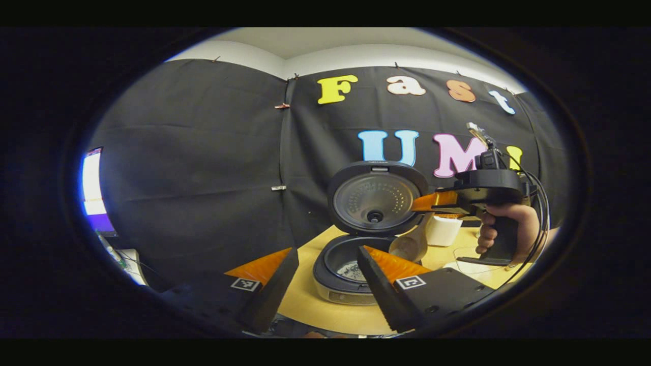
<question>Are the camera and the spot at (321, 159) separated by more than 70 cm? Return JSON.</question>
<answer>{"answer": true}</answer>
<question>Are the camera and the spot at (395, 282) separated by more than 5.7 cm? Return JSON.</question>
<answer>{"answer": true}</answer>
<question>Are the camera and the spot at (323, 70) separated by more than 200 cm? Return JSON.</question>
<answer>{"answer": false}</answer>
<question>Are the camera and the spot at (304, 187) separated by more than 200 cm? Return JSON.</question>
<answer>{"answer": false}</answer>
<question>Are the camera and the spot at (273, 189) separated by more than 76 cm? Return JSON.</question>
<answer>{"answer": true}</answer>
